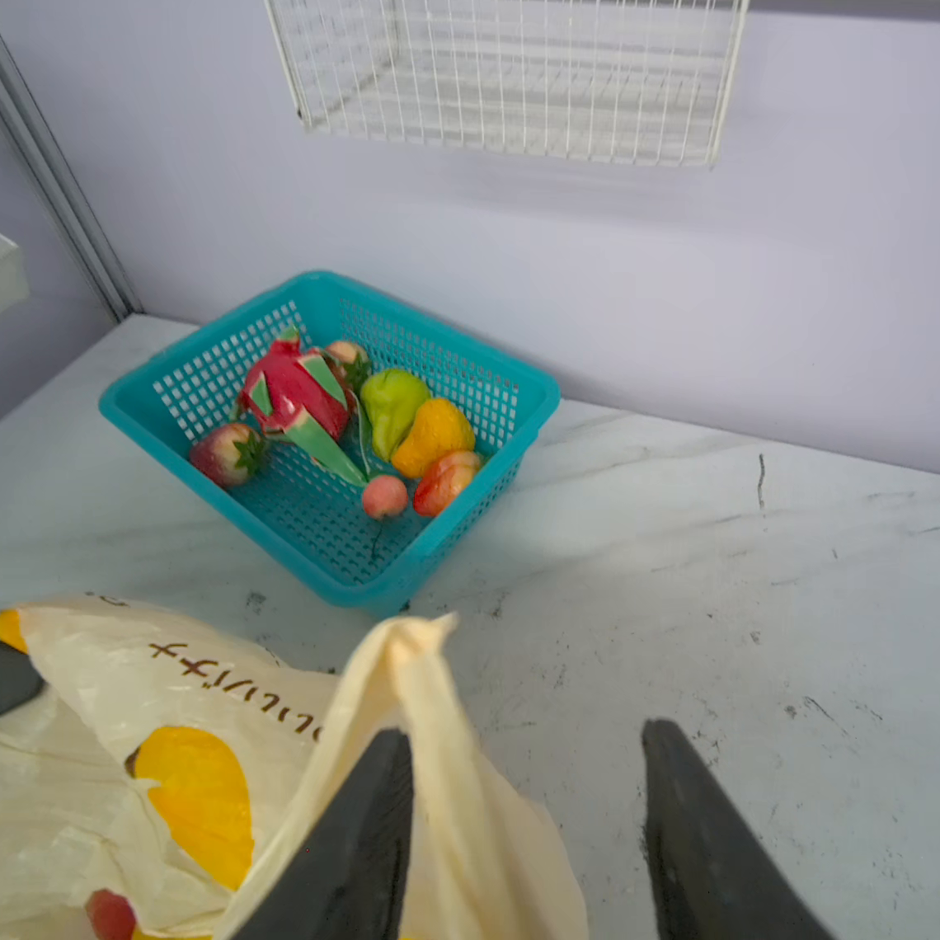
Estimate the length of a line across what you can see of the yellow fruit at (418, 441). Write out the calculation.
Real size ≈ 8.2 cm
Edges: (392, 456), (465, 417)
Size in the image = sqrt((465 - 392)^2 + (456 - 417)^2) = 83 px
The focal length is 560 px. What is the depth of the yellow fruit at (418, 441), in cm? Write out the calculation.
Depth = focal length * real size / size in the image = 560 * 8.2 / 83 = 55.3 cm
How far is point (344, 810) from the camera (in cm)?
6.9
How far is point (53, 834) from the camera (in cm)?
20.1
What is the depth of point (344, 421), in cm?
56.0
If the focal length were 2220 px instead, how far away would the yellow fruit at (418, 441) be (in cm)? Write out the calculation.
Depth = focal length * real size / size in the image = 2220 * 8.2 / 83 = 219.3 cm
